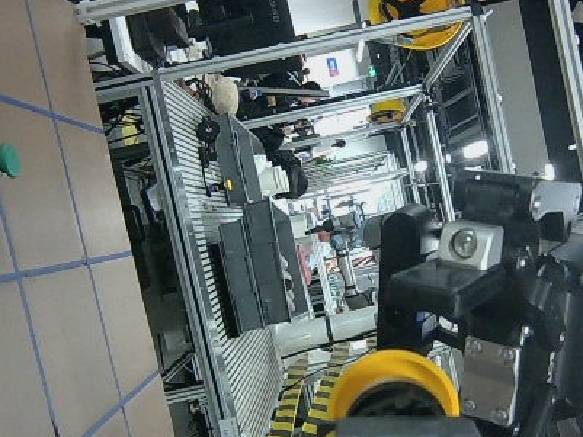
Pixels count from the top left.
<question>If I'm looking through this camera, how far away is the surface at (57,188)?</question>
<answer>108.4 centimeters</answer>
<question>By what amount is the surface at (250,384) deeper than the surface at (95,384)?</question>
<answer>130.6 centimeters</answer>
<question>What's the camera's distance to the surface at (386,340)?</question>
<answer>28.0 centimeters</answer>
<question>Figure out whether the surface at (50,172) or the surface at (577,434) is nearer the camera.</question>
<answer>The surface at (577,434)</answer>
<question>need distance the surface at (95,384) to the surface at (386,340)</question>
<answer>86.3 centimeters</answer>
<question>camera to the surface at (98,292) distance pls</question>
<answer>115.1 centimeters</answer>
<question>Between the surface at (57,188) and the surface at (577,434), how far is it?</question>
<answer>88.5 centimeters</answer>
